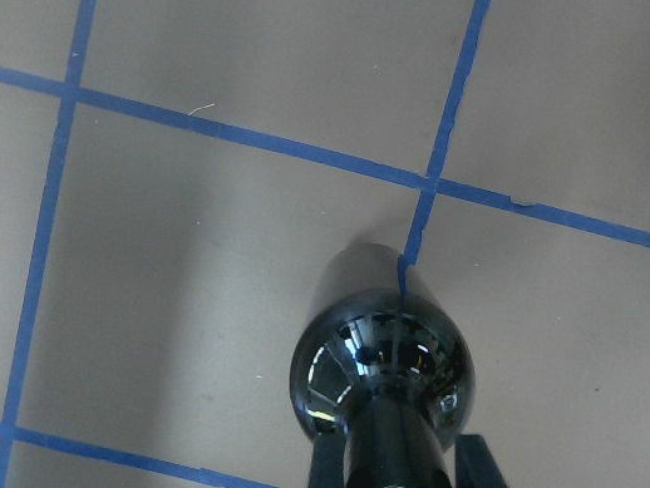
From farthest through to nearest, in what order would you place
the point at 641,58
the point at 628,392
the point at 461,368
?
the point at 628,392 → the point at 641,58 → the point at 461,368

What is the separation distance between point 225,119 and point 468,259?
0.611 ft

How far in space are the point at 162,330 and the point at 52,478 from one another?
13.9cm

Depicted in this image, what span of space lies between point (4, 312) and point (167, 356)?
0.115 m

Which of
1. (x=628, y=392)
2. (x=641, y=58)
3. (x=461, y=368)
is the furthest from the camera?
(x=628, y=392)

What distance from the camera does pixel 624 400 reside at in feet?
1.298

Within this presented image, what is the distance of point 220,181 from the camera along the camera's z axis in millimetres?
390

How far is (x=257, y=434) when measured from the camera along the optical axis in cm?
41.3

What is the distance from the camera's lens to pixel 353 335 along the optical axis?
8.38 inches

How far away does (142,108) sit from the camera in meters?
0.387

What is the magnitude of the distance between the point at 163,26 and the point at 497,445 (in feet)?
1.190

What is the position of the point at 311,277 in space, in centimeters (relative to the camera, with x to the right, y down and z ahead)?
(-0.9, 2.3, 39.6)

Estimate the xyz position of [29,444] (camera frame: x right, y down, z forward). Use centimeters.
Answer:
(-21.0, 14.3, 42.3)

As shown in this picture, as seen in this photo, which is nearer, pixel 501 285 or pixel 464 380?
pixel 464 380

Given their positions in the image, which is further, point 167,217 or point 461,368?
point 167,217

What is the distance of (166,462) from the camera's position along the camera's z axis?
41.8 centimetres

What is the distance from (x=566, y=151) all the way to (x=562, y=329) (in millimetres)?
122

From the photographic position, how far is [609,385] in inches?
15.54

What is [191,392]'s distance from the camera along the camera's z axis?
0.411 m

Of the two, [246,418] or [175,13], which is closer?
[175,13]

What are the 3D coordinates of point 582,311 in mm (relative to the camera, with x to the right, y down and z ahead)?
(177, 47, 389)

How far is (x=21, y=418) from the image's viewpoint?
0.421 meters

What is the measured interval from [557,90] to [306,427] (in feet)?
0.911
